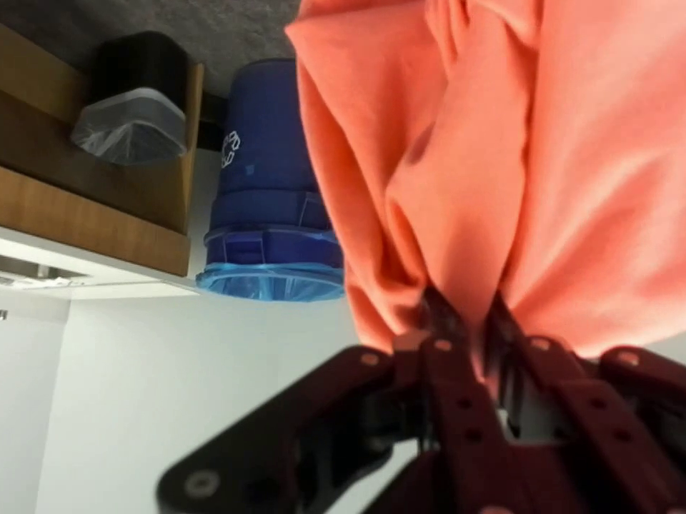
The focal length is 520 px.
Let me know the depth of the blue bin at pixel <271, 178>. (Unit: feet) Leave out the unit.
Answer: 6.4
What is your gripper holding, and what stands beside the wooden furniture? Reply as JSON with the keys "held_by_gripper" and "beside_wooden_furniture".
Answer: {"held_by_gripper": "orange-pink cloth", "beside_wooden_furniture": "blue recycling bin"}
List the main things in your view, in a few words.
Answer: Coral cloth, gripper fingers, blue recycling bin, black bin with clear liner, wooden furniture, pale wall, grey floor
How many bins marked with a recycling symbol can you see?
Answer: You can see one bin with a recycling symbol.
